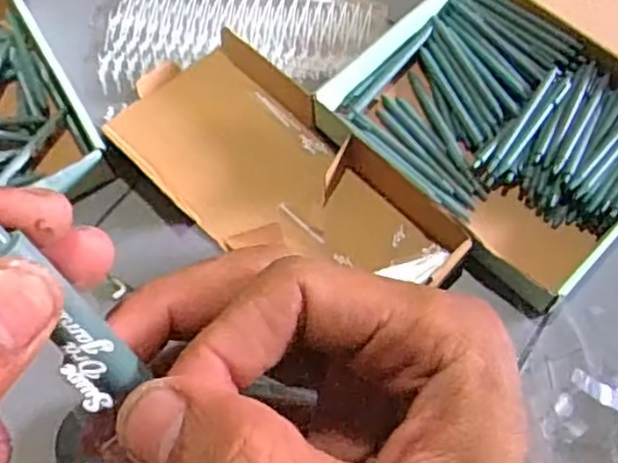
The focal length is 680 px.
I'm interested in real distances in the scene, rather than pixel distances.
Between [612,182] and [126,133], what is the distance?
1.553ft

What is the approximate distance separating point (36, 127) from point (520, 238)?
0.483 metres

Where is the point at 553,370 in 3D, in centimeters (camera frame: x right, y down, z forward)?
(21.3, 12.1, 57.5)

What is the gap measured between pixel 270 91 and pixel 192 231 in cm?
17.2

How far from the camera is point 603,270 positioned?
0.605 meters

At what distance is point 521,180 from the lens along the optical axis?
629 millimetres

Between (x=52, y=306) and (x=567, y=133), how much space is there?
1.947 ft

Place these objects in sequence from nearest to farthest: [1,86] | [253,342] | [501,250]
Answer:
[253,342] < [501,250] < [1,86]

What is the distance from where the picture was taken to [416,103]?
68.8 cm

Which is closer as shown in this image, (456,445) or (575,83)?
(456,445)

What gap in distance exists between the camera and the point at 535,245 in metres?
0.624

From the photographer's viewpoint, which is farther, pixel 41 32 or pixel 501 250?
pixel 41 32

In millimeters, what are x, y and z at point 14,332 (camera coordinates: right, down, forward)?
(-52, 18, 129)

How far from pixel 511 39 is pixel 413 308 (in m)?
0.599

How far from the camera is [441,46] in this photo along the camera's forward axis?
0.698 m

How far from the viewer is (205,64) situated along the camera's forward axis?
0.733 metres

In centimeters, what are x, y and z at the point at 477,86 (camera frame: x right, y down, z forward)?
(17.2, -14.8, 67.5)

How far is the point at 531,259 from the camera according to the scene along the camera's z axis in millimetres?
617

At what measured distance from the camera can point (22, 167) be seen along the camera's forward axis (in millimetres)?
671

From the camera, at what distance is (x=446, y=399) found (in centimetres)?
14.8

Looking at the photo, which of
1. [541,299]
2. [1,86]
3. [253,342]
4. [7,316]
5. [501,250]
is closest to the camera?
[7,316]

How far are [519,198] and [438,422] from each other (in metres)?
0.521

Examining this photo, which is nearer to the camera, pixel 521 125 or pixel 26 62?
pixel 521 125
